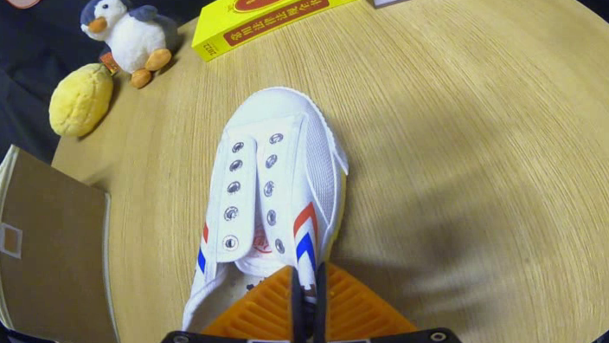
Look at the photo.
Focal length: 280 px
The estimated depth of the yellow plush at pixel [81, 101] from the camera is 40 centimetres.
The distance from the camera to the table at pixel [507, 122] is 19 centimetres.
The range from the camera to the penguin at pixel [130, 35] is 37 centimetres.
The camera is separated from the point at [481, 260] by 16 centimetres.
